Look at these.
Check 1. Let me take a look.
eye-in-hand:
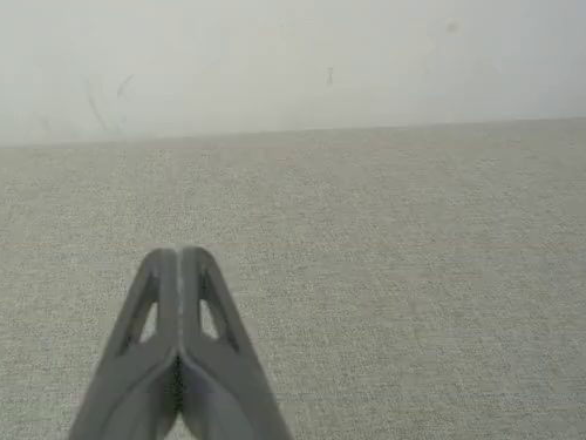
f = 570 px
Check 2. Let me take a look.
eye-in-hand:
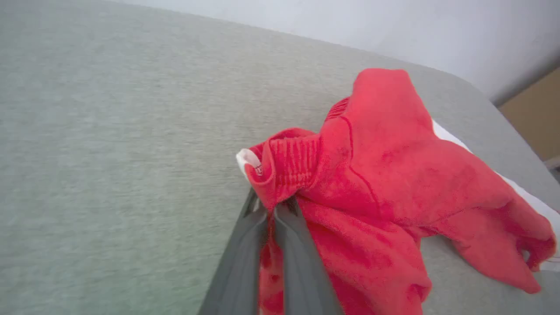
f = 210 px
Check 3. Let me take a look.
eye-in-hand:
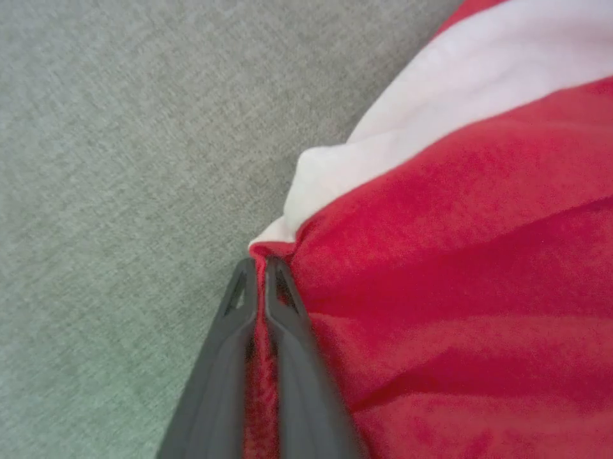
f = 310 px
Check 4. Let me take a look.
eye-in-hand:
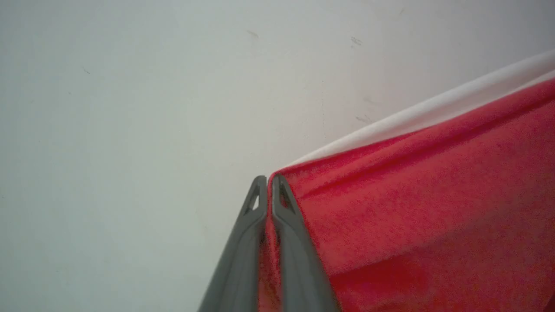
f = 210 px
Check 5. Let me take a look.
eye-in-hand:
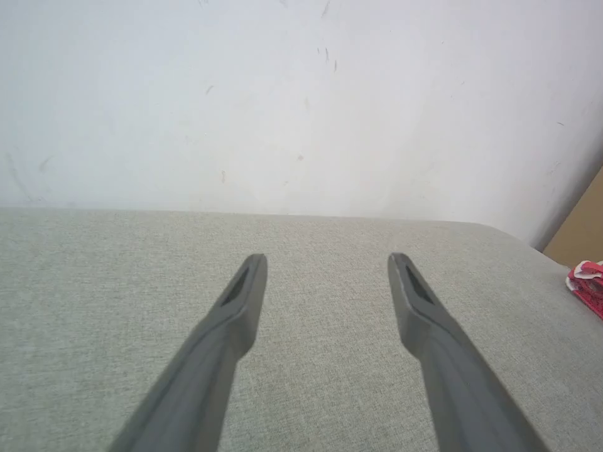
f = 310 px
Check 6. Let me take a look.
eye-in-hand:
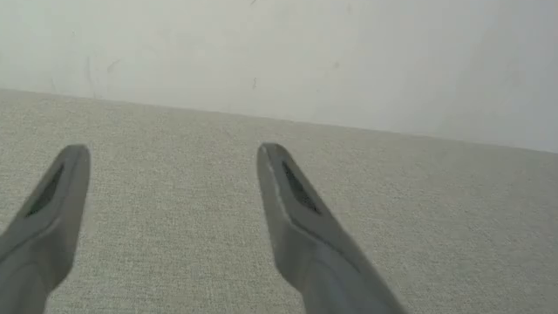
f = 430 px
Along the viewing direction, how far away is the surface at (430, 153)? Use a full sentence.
As far as I can tell, the surface at (430, 153) is 54.9cm from the camera.
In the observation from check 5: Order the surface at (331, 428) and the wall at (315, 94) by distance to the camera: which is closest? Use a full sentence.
Depth-wise, of the surface at (331, 428) and the wall at (315, 94), the nearer is the surface at (331, 428).
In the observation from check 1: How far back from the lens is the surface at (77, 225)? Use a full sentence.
As far as I can tell, the surface at (77, 225) is 36.4cm from the camera.
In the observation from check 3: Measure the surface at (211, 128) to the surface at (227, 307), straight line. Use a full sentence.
distance from the surface at (211, 128) to the surface at (227, 307) is roughly 5.6cm
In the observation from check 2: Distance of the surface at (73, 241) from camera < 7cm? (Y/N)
N.
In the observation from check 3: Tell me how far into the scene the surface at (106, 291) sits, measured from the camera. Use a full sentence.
The z-distance from the camera to the surface at (106, 291) is 8.9cm.
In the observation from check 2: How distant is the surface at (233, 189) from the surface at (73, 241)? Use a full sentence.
Between the surface at (73, 241) and the surface at (233, 189), the distance is 8.4cm.
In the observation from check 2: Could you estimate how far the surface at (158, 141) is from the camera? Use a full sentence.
Measured from the camera, the surface at (158, 141) is 13.9cm away.
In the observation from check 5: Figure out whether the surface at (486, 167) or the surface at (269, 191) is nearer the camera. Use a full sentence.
Weighing the surface at (269, 191) against the surface at (486, 167) for camera distance, the nearer is the surface at (269, 191).
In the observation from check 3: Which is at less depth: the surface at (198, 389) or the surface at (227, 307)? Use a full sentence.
Looking at the surface at (198, 389) and the surface at (227, 307), the camera sits closer to the surface at (198, 389).
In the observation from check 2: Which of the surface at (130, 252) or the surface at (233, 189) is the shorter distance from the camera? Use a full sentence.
Between the surface at (130, 252) and the surface at (233, 189), the one more in the foreground is the surface at (130, 252).
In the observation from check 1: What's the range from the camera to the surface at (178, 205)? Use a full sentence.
Relative to the camera, the surface at (178, 205) sits at a depth of 38.8cm.
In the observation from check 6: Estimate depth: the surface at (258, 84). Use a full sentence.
The distance from the camera to the surface at (258, 84) is 69.3cm.
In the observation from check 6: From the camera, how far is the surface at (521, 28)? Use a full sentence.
Looking through the camera, the surface at (521, 28) is about 74.5cm away.
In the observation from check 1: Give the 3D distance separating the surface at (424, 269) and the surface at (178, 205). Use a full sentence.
Measured point to point, the surface at (424, 269) and the surface at (178, 205) are 16.3cm apart.
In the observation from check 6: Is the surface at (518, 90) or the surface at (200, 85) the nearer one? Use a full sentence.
Of the surface at (518, 90) and the surface at (200, 85), the shallower in depth is the surface at (200, 85).
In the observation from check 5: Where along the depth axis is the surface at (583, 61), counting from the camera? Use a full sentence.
The estimated depth of the surface at (583, 61) from the camera is 62.2cm.
